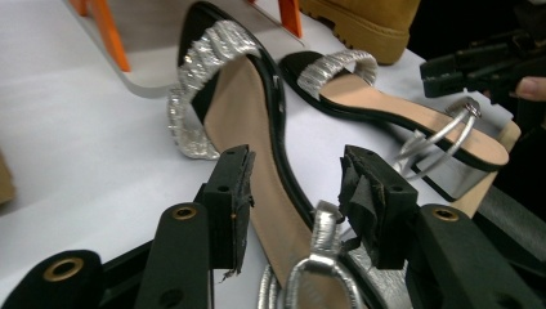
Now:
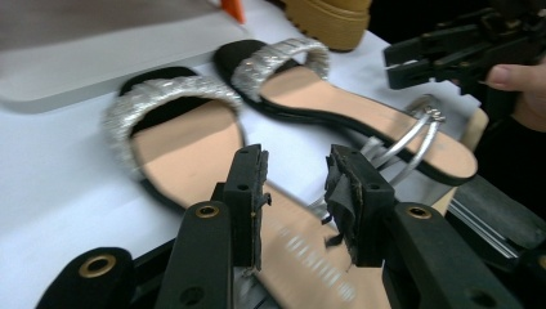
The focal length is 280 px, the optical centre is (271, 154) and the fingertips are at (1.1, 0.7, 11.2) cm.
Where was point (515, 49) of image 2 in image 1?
[542, 65]
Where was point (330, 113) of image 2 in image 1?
[379, 111]
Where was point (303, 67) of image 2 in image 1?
[353, 75]
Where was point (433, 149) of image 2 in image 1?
[469, 141]
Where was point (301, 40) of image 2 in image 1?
[355, 51]
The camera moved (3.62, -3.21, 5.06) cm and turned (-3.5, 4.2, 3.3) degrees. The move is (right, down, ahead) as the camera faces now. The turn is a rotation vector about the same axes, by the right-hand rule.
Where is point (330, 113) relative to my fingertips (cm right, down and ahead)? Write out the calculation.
Match in image 1: (379, 111)
Lens distortion: small
Corrected for the turn = (379, 111) rotated by (3.5, -4.2, -3.3) degrees = (354, 89)
Disparity in x = 354 - 330 = 24 px
Pixels from centre = 354 - 271 = 83 px
Depth = (focal length * move right - pixels from centre * move ahead) / disparity = (280 * 3.62 - 83 * 5.06) / 24 = (1013.6 - 419.98) / 24 = 593.62 / 24 = 24.7 cm
Right of the camera = (x - centre x) * depth / focal length = (330 - 271) * 24.7 / 280 = 5.2 cm
Down from the camera = (y - centre y) * depth / focal length = (113 - 154) * 24.7 / 280 = -3.6 cm
Offset = (right, down, depth) - fingertips = (5.2, -3.6, 24.7) - (1.1, 0.7, 11.2) = (4.1, -4.3, 13.5) cm
Would closing now pinch that exact spot? no
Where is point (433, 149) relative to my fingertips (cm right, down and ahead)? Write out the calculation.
Match in image 1: (469, 141)
Lens distortion: small
Corrected for the turn = (469, 141) rotated by (3.5, -4.2, -3.3) degrees = (439, 114)
Disparity in y = 114 - 149 = -35 px
Pixels from centre = 114 - 154 = -40 px
Depth = (focal length * move down - pixels from centre * move ahead) / disparity = (280 * (-3.21) - (-40) * 5.06) / (-35) = (-898.8 - (-202.4)) / (-35) = -696.4 / (-35) = 19.9 cm
Right of the camera = (x - centre x) * depth / focal length = (433 - 271) * 19.9 / 280 = 11.5 cm
Down from the camera = (y - centre y) * depth / focal length = (149 - 154) * 19.9 / 280 = -0.4 cm
Offset = (right, down, depth) - fingertips = (11.5, -0.4, 19.9) - (1.1, 0.7, 11.2) = (10.4, -1.1, 8.7) cm
Would closing now pinch that exact spot? no
